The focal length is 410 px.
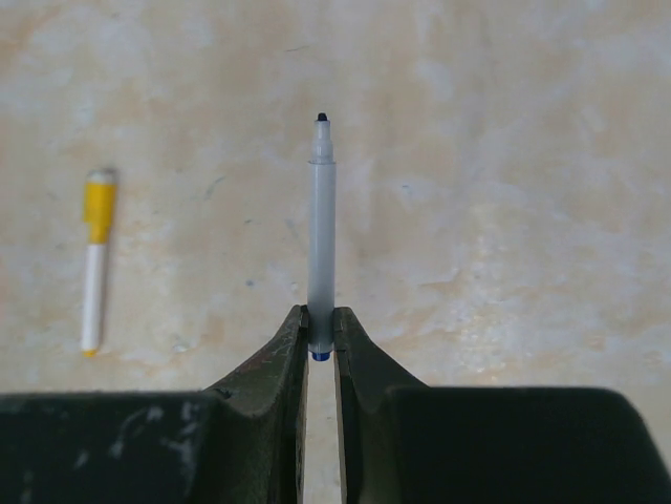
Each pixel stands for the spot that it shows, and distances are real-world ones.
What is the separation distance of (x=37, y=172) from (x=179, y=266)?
4.13 inches

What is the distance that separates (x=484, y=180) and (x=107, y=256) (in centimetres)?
22.3

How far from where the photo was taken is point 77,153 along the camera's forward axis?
24.1 cm

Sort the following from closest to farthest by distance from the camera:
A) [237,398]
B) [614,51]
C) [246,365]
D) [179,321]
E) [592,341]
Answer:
[237,398]
[246,365]
[614,51]
[592,341]
[179,321]

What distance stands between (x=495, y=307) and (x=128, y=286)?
0.707ft

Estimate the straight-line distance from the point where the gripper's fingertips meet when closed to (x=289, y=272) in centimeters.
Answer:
9.0

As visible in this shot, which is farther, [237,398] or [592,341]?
[592,341]

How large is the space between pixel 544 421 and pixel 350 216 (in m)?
0.196

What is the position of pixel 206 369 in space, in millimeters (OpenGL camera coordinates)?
(-79, -70, -251)

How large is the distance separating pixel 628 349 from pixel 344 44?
0.221m

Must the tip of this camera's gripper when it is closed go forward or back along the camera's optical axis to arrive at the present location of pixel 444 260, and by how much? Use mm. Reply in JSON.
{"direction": "forward", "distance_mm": 74}

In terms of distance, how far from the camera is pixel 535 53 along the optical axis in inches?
7.94

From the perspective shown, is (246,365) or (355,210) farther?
(355,210)

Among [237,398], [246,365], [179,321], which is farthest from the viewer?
[179,321]

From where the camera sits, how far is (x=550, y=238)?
0.214 metres

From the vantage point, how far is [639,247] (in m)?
0.209

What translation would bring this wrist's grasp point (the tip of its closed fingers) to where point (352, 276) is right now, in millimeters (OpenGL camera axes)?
(13, 8, -82)

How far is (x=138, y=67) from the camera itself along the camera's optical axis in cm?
22.8

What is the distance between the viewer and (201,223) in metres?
0.238

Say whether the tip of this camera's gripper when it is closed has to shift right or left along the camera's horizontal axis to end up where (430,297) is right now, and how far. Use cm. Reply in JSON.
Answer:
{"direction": "right", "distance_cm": 5.6}

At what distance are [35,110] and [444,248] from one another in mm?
251

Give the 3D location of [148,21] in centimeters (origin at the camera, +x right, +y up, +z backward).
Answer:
(-10.3, 12.9, -22.4)

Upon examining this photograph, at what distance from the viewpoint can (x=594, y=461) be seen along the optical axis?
3.1cm

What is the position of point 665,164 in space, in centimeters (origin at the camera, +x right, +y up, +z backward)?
(16.4, 4.5, -20.1)

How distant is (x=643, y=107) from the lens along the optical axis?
0.653 ft

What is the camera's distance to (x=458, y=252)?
22.1 centimetres
